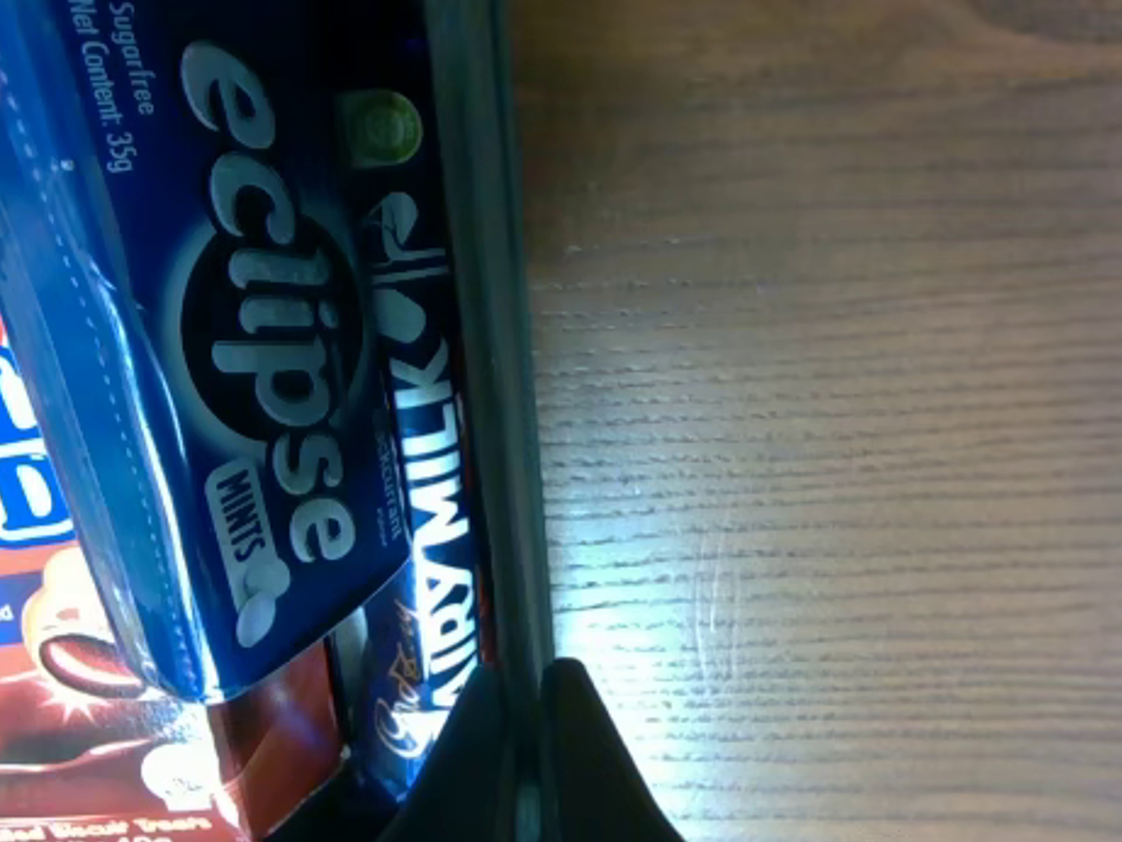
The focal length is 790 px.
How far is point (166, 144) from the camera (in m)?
0.076
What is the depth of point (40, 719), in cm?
11.5
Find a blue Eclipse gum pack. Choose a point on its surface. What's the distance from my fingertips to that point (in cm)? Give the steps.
Where the fingertips would meet: pixel (514, 725), depth ≈ 9.5 cm
Blue Eclipse gum pack: pixel (130, 110), depth ≈ 7.3 cm
Forward = object depth - fingertip depth = 7.3 - 9.5 = -2.2 cm
Right of the fingertips ≈ -3.6 cm
Down from the fingertips ≈ -6.5 cm
Total distance = √(forward² + right² + down²) = √((-2.2)² + (-3.6)² + (-6.5)²) = 7.7 cm
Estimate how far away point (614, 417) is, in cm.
14.9
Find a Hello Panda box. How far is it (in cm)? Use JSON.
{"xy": [32, 762], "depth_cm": 11.8}
